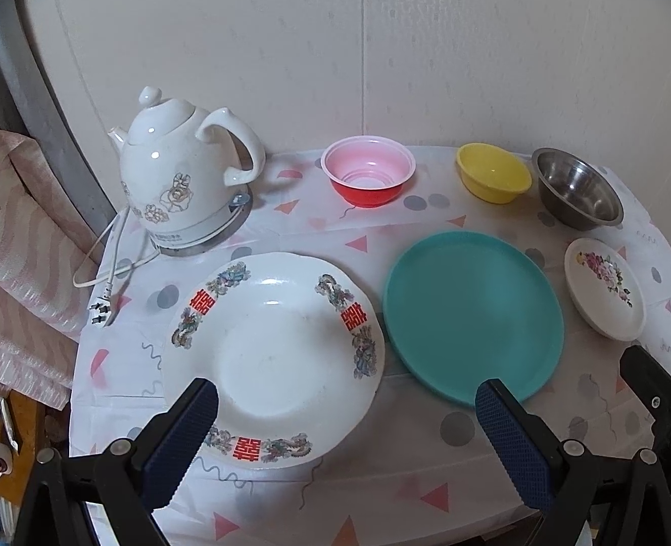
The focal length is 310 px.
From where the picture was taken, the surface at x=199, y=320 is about 0.277 metres away.
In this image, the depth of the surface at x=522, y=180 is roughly 0.371 metres.
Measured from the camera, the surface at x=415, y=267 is 0.320 metres away.
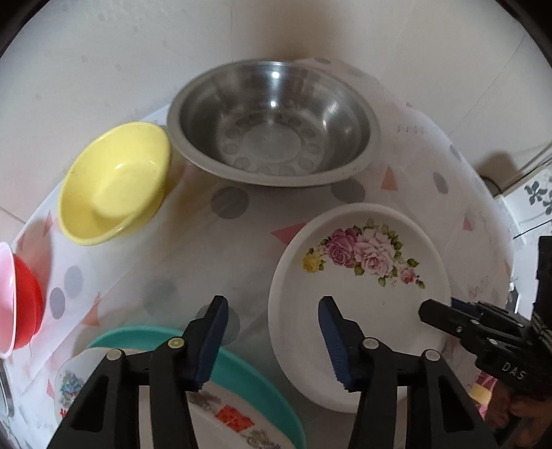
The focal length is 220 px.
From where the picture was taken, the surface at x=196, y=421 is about 0.073 metres away.
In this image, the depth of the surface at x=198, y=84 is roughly 0.150 metres.
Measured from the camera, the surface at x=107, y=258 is 0.134 metres away.
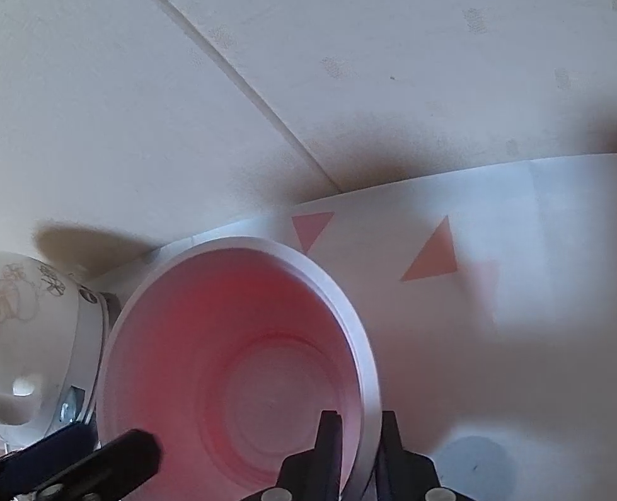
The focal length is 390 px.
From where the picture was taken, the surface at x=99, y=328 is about 0.257 metres away.
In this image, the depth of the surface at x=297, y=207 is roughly 0.219 metres.
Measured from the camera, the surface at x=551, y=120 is 0.140 metres away.
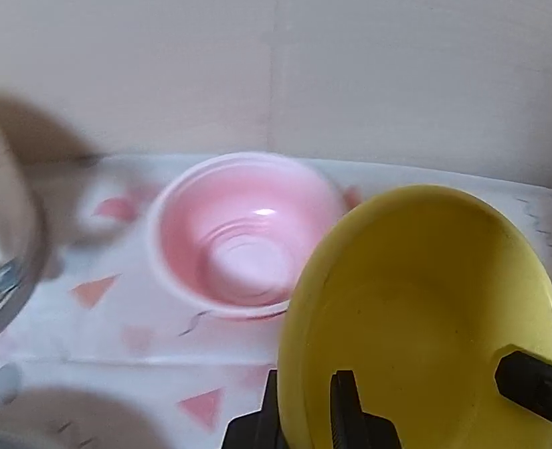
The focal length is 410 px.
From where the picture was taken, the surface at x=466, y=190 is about 0.337 metres away.
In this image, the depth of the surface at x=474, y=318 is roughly 0.140 metres.
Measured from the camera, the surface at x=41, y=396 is 0.207 metres away.
